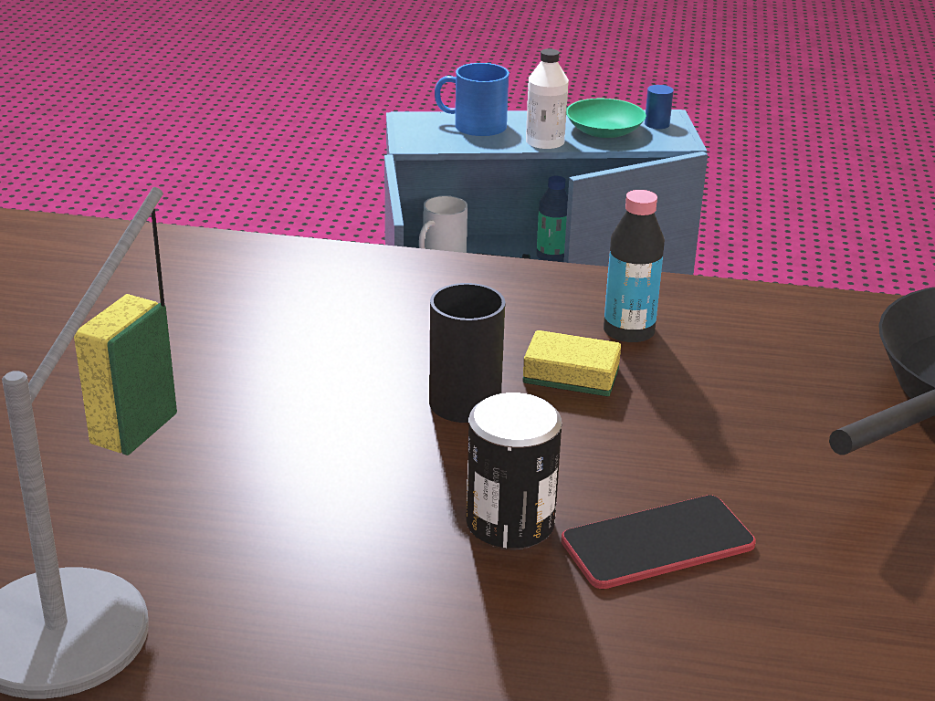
distance from camera to the sponge at (126,373), in cm? Number only. 107
Distance from the mug at (465,349) to the phone at (656,541), in cm? Number only. 25
distance camera the bottle at (635,271)
Measure in cm. Number only. 141
Report the depth value at the phone at (656,541). Measure in cm. Number only. 117
